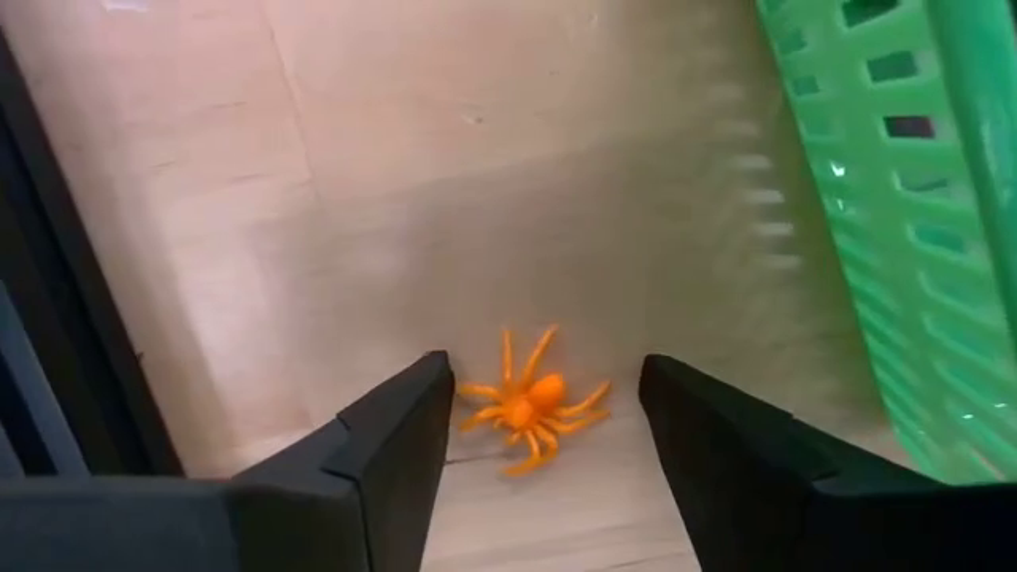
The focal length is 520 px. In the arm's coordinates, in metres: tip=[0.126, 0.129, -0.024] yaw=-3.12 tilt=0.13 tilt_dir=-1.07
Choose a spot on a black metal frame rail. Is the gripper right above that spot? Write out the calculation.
Black metal frame rail: at (72, 302)
Where the gripper would land: (559, 380)
Offset right in the picture ≈ -0.094 m
Offset up in the picture ≈ 0.020 m
Picture right, in the arm's axes = (cos(yaw), sin(yaw)) = (cos(-3.12), sin(-3.12)) = (-1.000, -0.022)
Picture up, in the arm's axes = (-sin(yaw), cos(yaw)) = (0.022, -1.000)
Move = offset right × picture right + offset up × picture up = -0.094 × (-1.000, -0.022) + 0.020 × (0.022, -1.000) = (0.094, -0.018) m
Goal = tip + move = (0.126, 0.129) + (0.094, -0.018) = (0.220, 0.111) m
Length of the move = √(0.094² + (-0.018)²) = 0.096 m
Lined up (within 0.02 m)? 0.096 ≥ 0.02, so no
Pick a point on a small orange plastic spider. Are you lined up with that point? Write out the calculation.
Small orange plastic spider: at (529, 404)
Where the gripper would land: (559, 380)
Offset right in the picture ≈ -0.006 m
Offset up in the picture ≈ -0.001 m
Picture right, in the arm's axes = (cos(yaw), sin(yaw)) = (cos(-3.12), sin(-3.12)) = (-1.000, -0.022)
Picture up, in the arm's axes = (-sin(yaw), cos(yaw)) = (0.022, -1.000)
Move = offset right × picture right + offset up × picture up = -0.006 × (-1.000, -0.022) + (-0.001) × (0.022, -1.000) = (0.006, 0.001) m
Goal = tip + move = (0.126, 0.129) + (0.006, 0.001) = (0.132, 0.130) m
Length of the move = √(0.006² + 0.001²) = 0.006 m
Lined up (within 0.02 m)? 0.006 < 0.02, so yes
